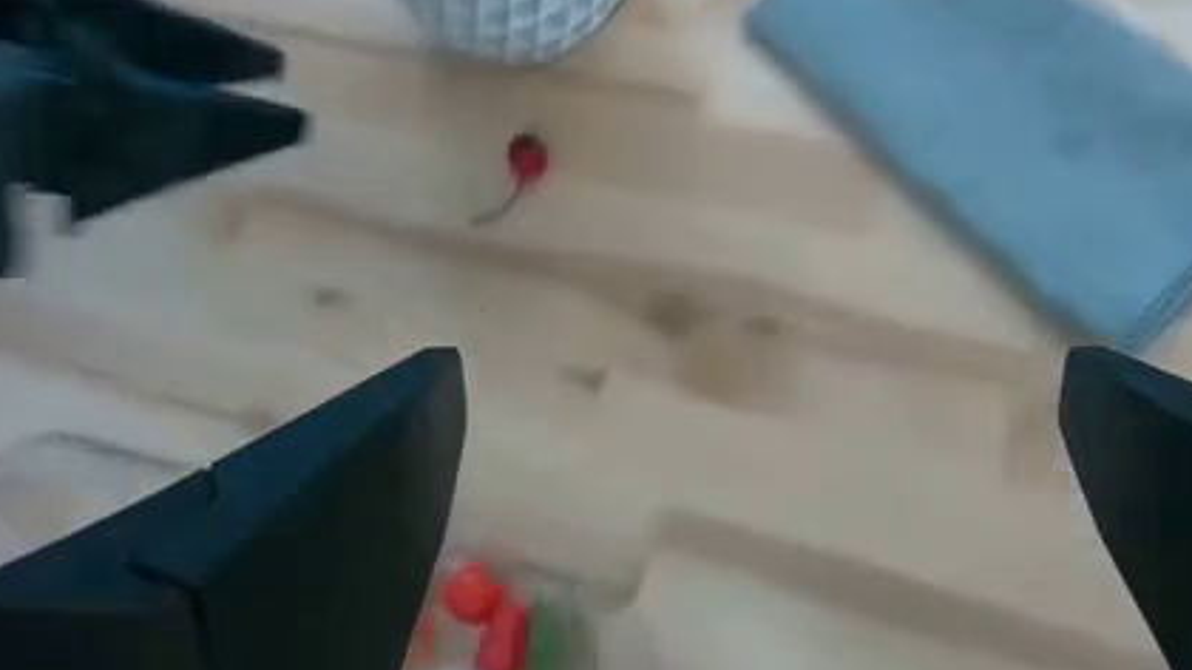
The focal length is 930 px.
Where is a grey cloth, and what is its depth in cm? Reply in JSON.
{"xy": [1099, 163], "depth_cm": 40.1}
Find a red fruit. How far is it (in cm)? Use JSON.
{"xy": [509, 631], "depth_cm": 35.7}
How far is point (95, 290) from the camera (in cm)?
49.6
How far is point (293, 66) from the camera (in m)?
0.525
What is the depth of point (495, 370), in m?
0.431
